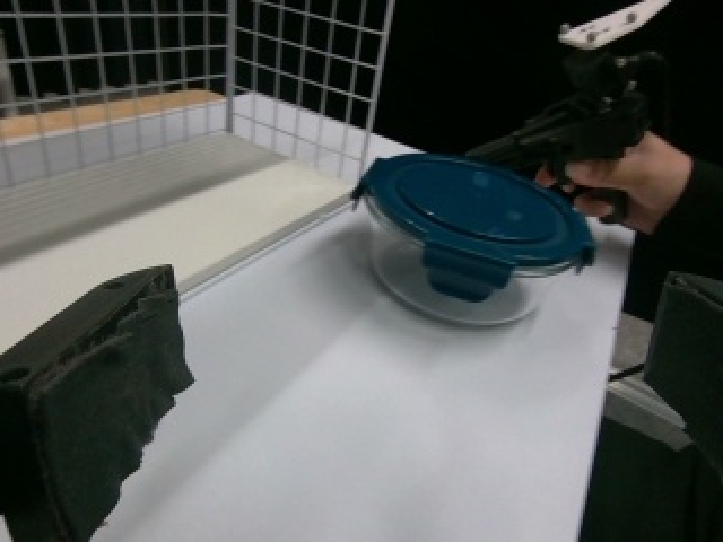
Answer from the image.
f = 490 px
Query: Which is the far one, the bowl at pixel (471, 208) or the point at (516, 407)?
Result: bowl at pixel (471, 208)
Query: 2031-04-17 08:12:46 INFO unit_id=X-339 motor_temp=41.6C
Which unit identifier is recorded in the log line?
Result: X-339
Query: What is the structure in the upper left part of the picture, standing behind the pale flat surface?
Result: A wire grid panel
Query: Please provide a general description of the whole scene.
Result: A clear container with a blue lid rests on a white surface, with a wire grid standing behind it to the left. On the right, a person's hand holds a black device near the container. Dark gripper fingers are visible at the left and right edges of the picture.
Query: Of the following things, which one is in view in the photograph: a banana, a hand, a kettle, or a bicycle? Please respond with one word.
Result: Hand
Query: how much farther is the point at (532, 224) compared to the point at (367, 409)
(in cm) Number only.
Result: 5.7
